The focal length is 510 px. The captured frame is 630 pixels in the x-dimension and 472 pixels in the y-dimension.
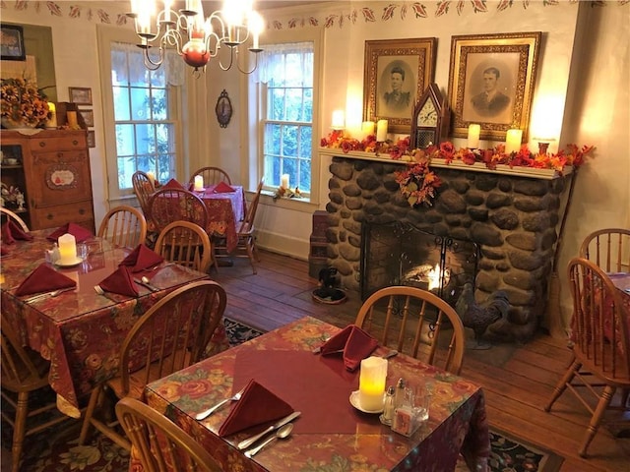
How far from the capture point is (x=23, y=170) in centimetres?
394

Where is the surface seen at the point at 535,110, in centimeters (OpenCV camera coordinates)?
(140, -80, 323)

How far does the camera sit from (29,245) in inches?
110

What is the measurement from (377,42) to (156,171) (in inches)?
109

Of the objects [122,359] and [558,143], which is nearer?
[122,359]

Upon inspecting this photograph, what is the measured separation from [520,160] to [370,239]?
136cm

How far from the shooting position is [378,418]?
139 centimetres

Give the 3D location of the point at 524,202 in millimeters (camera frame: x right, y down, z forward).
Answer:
(1318, -214, 3209)

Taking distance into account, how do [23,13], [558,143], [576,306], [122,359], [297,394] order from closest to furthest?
[297,394]
[122,359]
[576,306]
[558,143]
[23,13]

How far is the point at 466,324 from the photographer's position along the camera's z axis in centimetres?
326

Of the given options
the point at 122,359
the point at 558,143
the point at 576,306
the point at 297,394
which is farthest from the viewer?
the point at 558,143

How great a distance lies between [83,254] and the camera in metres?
2.61

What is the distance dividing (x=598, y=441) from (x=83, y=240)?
2.87 metres

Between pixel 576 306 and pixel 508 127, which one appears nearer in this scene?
pixel 576 306

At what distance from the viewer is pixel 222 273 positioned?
15.0ft

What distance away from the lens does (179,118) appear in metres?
5.49

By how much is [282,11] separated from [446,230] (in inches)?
104

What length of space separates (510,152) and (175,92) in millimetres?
3613

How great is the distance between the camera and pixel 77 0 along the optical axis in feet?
14.2

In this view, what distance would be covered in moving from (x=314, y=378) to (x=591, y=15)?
295 centimetres

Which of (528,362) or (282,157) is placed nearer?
(528,362)

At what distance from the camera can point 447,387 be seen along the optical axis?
1.54 metres

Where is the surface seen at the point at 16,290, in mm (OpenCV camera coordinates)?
(-1251, 229, 2133)
